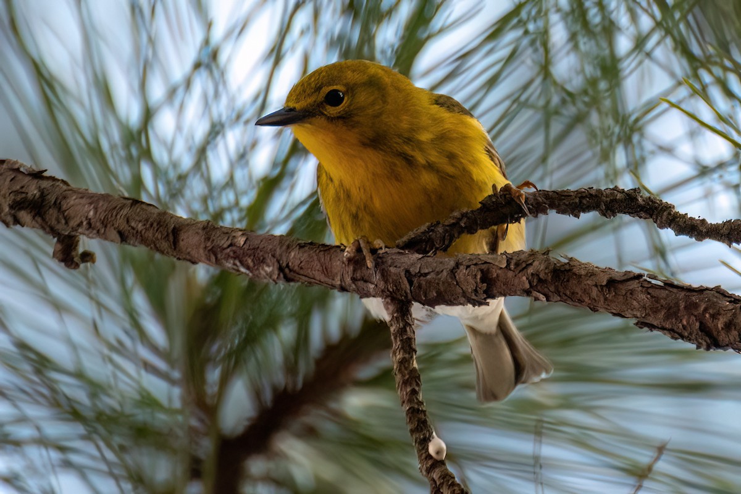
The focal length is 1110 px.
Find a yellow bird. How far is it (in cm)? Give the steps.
Pixel: (410, 188)
Endpoints: (326, 66), (537, 380)
Size in the image = sqrt((537 - 326)^2 + (380 - 66)^2) = 378 px
Physical size: about 9.8 cm
Depth = focal length * physical size / size in the image = 1110 * 9.8 / 378 = 28.8 cm
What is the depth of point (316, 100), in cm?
28.7
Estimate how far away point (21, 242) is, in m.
0.27
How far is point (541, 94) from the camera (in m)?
0.28
